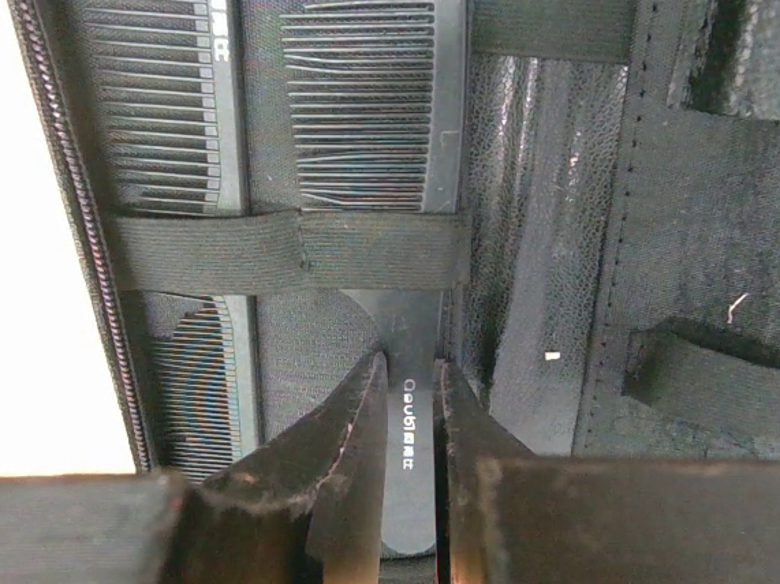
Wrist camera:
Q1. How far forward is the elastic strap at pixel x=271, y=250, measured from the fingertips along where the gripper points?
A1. 10 millimeters.

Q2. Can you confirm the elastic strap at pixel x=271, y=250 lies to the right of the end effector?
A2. No.

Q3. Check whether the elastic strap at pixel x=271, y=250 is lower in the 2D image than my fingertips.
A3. No.

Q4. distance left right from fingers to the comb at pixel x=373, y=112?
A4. 7 millimeters to the left.

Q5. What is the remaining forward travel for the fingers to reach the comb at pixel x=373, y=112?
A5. 25 millimeters.

